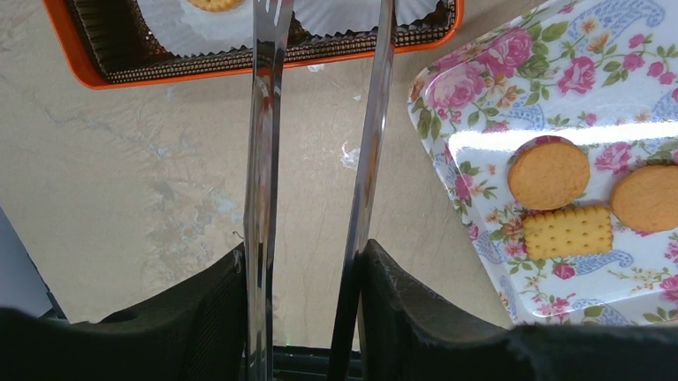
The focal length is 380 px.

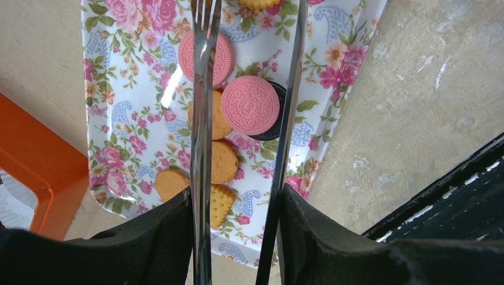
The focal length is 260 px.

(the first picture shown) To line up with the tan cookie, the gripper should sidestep right.
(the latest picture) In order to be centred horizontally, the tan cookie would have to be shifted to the right.
